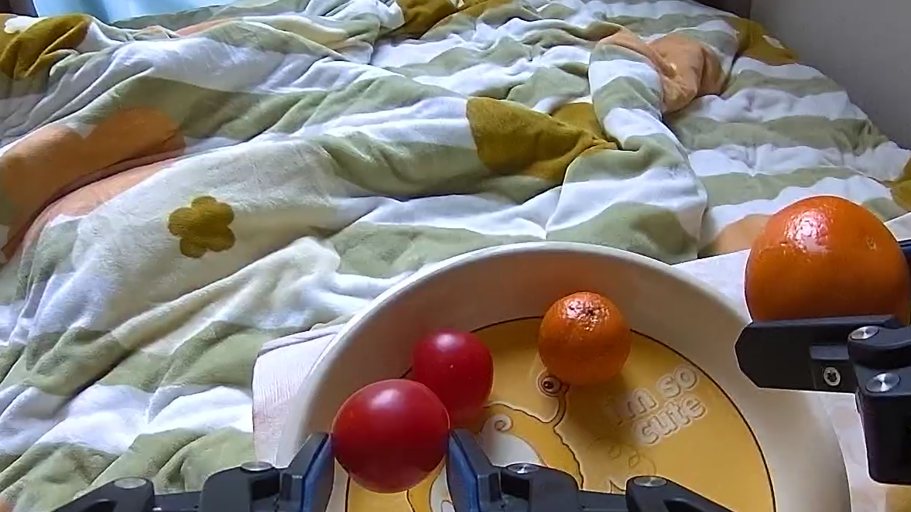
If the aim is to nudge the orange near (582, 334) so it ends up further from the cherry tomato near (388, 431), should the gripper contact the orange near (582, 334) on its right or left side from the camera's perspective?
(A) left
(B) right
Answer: A
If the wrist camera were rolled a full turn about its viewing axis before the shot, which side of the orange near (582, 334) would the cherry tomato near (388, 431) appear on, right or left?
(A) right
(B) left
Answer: B
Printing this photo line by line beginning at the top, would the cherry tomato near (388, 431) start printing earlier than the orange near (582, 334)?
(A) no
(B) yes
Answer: A
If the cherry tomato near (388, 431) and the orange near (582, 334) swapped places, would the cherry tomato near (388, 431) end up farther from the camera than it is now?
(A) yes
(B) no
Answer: A
